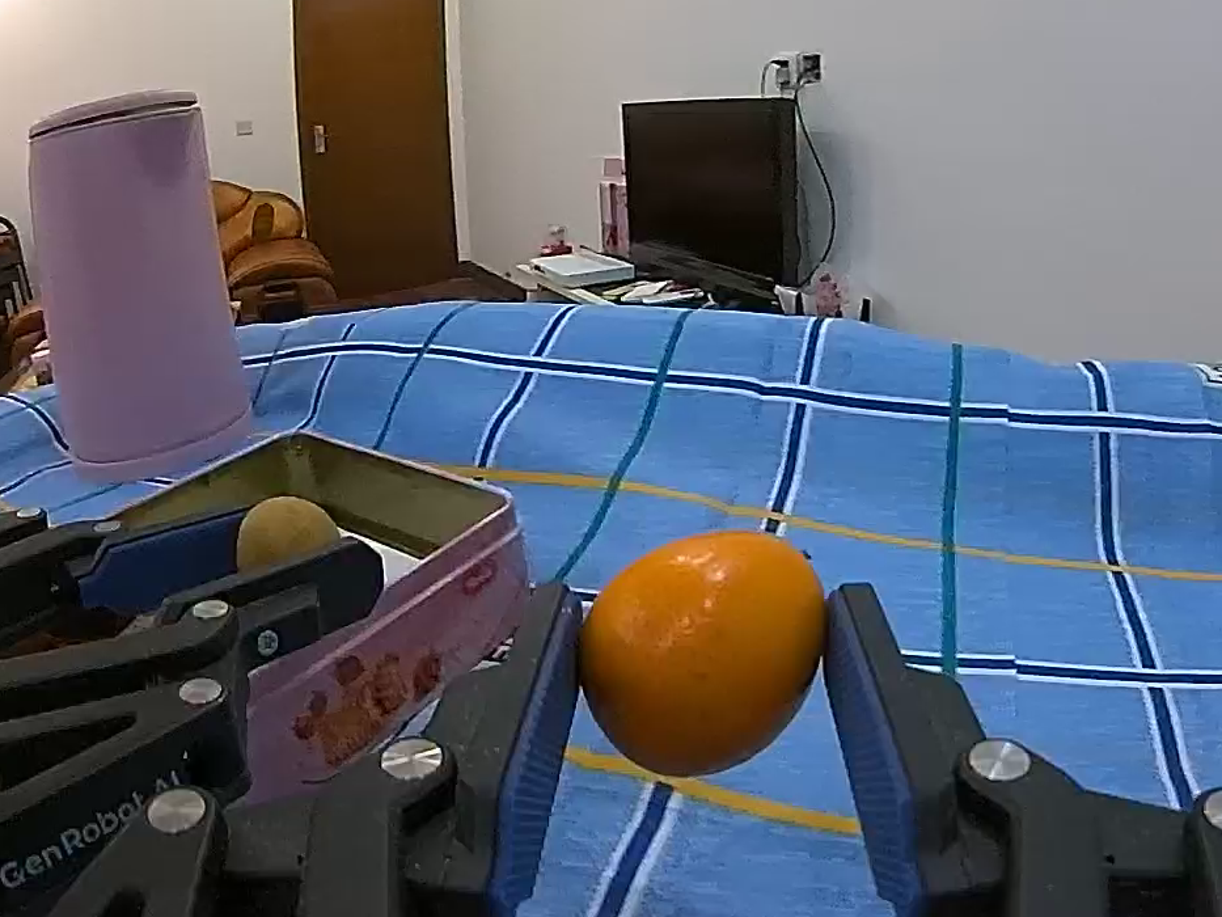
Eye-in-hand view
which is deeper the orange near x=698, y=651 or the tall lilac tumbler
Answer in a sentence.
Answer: The tall lilac tumbler sits farther back.
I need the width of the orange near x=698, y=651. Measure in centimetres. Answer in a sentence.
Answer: I'd say 3.6 cm.
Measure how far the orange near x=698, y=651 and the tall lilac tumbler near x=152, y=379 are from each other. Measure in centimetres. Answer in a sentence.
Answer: It's about 44.3 cm.
